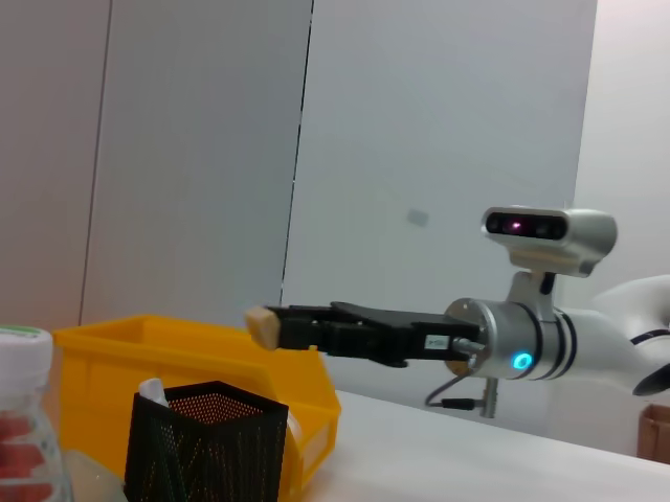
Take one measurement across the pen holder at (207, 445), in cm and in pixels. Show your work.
Real span ≈ 9.6 cm
Edge pixels: (129, 441), (284, 441)
Span in pixels = 284 - 129 = 155 px
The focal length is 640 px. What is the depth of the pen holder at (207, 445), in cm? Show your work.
Depth = focal length · real span / span in pixels = 640 · 9.6 / 155 = 39.6 cm
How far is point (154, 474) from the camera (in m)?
0.384
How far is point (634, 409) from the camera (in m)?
2.555
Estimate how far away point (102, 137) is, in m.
0.609
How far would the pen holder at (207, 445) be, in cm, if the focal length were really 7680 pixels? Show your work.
Depth = focal length · real span / span in pixels = 7680 · 9.6 / 155 = 475.7 cm
